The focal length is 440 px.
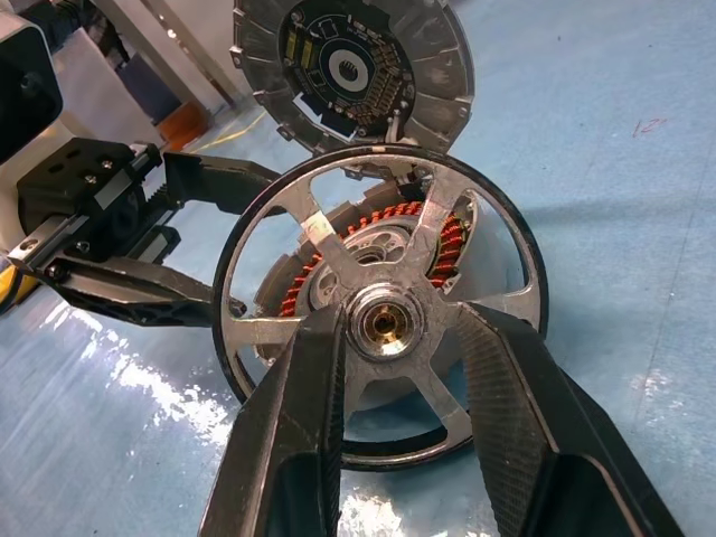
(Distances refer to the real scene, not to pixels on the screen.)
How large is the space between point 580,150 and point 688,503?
143mm

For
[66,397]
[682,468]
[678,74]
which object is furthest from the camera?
[66,397]

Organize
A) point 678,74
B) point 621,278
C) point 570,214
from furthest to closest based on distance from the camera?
point 678,74
point 570,214
point 621,278

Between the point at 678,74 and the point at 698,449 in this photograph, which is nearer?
the point at 698,449

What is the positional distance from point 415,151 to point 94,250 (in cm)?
14.3

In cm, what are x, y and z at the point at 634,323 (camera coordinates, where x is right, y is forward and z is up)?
(7.9, 12.3, -1.6)

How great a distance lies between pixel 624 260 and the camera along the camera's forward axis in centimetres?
13.9

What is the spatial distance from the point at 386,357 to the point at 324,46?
0.114 m

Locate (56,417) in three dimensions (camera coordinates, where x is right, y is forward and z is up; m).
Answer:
(-0.216, 0.315, -0.108)

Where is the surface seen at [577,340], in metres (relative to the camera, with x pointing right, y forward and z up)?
(0.065, 0.129, -0.021)

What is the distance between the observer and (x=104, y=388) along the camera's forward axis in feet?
0.987

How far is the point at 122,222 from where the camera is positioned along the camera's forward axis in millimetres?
193

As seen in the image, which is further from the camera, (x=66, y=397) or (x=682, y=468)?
(x=66, y=397)

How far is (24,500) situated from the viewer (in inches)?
10.27

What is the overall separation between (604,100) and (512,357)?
0.186 metres

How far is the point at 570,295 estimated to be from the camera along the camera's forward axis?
0.464 ft

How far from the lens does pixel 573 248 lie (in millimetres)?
154

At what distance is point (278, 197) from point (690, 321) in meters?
0.114

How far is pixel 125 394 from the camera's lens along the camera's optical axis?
27.6cm

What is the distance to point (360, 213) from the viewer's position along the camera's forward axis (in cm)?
19.2

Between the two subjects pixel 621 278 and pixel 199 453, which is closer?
pixel 621 278

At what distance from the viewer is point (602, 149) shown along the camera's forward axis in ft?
0.597

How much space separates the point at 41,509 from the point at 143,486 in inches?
3.61
